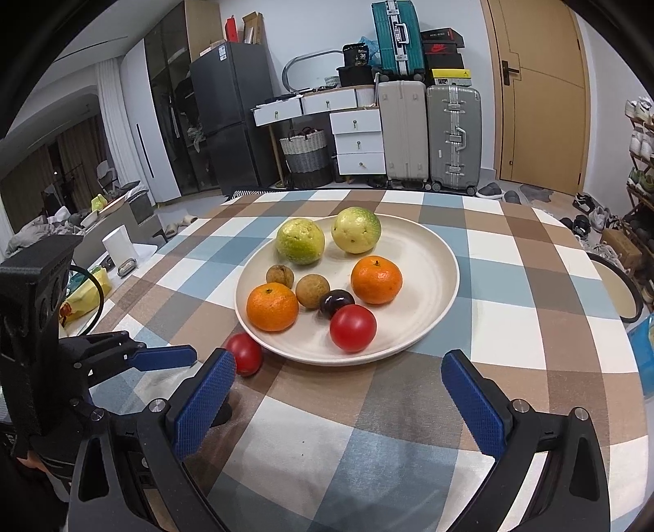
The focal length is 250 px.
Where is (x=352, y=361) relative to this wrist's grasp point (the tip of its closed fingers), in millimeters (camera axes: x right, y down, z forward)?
(8, 14, 27)

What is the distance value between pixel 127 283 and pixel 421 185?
75.04 inches

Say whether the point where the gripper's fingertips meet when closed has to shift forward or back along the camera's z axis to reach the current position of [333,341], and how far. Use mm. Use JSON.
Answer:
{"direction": "forward", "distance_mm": 57}

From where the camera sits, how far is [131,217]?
1080 mm

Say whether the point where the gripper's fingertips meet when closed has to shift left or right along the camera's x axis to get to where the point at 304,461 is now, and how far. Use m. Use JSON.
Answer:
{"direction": "left", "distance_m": 0.023}

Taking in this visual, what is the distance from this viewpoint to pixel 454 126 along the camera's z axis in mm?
1336

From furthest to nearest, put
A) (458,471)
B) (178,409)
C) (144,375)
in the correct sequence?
(144,375) > (458,471) > (178,409)

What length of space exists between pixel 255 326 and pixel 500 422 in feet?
0.63

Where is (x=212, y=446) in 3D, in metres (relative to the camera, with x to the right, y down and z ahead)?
(-0.093, 0.120, 0.139)

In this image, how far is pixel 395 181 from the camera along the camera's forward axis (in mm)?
1826

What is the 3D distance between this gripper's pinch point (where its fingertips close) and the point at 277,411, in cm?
7.9

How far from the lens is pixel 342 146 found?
5.761ft

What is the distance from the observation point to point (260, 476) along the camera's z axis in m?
0.12

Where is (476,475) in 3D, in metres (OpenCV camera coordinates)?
(0.085, 0.119, 0.102)

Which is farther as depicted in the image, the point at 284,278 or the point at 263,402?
the point at 284,278

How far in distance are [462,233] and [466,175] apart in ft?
5.30

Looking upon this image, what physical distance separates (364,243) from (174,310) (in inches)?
9.73

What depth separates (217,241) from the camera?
0.40 meters

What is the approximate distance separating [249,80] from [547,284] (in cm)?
252.5

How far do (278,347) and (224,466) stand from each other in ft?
0.35

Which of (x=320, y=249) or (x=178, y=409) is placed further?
(x=320, y=249)

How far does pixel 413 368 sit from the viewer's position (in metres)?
0.17

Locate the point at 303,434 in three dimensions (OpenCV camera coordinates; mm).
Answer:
(-24, 102, 146)

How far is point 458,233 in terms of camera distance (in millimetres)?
310

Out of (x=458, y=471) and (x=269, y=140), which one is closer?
(x=458, y=471)

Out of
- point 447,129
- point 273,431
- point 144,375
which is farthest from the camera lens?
point 447,129

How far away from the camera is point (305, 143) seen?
5.990ft
